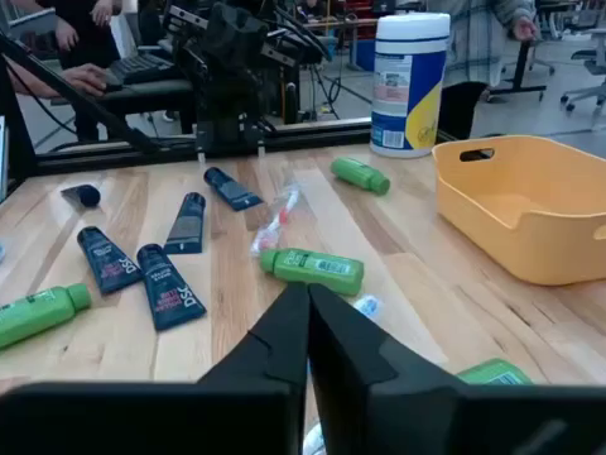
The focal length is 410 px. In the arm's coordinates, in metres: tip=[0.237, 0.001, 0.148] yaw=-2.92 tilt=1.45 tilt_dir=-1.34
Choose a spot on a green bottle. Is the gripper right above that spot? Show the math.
Green bottle: at (8, 324)
Going straight down, the gripper lands: below the image
Offset right in the image ~ -0.236 m
Offset up in the image ~ 0.175 m
Image right, in the arm's axes = (cos(yaw), sin(yaw)) = (cos(-2.92), sin(-2.92)) = (-0.976, -0.220)
Image up, in the arm's axes = (-sin(yaw), cos(yaw)) = (0.220, -0.976)
Move = offset right * image right + offset up * image up = -0.236 * (-0.976, -0.220) + 0.175 * (0.220, -0.976) = (0.269, -0.119) m
New position = tip + move = (0.237, 0.001) + (0.269, -0.119) = (0.506, -0.118) m
Distance to move = sqrt(0.269**2 + (-0.119)**2) = 0.294 m
Lined up (within 0.02 m)? 0.294 >= 0.02, so no
